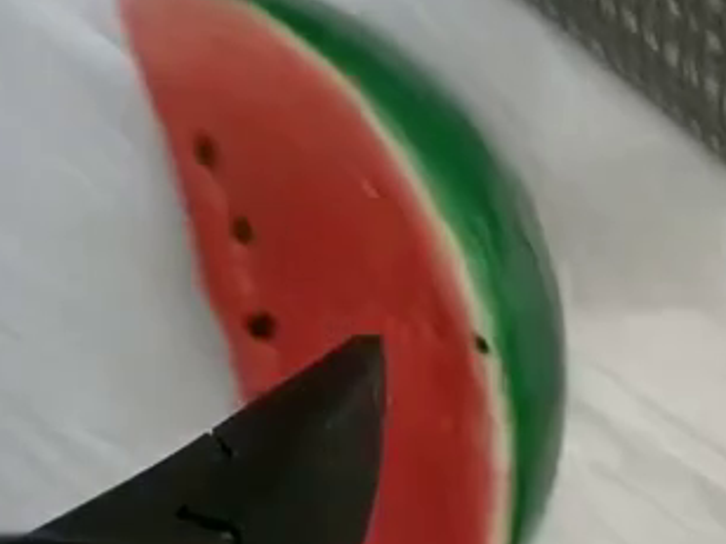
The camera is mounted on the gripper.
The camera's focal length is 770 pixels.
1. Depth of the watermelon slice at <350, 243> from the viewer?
roughly 12.7 cm
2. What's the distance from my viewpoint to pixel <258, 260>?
roughly 14.1 cm
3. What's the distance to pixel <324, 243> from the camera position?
roughly 13.0 cm
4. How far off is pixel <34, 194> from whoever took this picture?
roughly 16.8 cm
